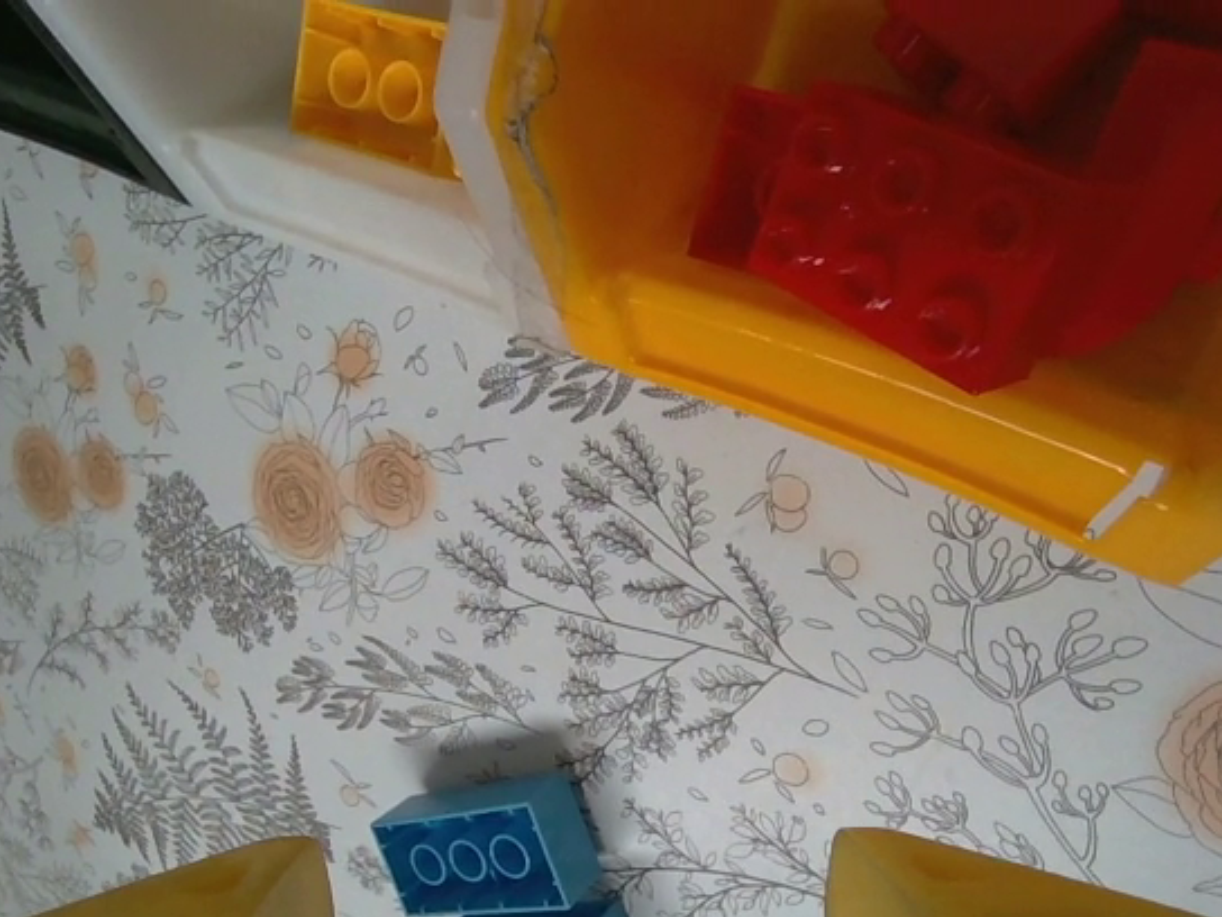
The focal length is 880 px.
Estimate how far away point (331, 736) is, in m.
0.302
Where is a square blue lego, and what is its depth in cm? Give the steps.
Pixel: (504, 843)
Endpoints: (476, 787), (497, 911)
Size in pixels = √((497 - 476)² + (911 - 787)²) = 126 px
Real size ≈ 3.4 cm
Distance = focal length · real size / size in pixels = 880 · 3.4 / 126 = 23.7 cm
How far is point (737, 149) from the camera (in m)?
0.164
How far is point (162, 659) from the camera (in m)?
0.343
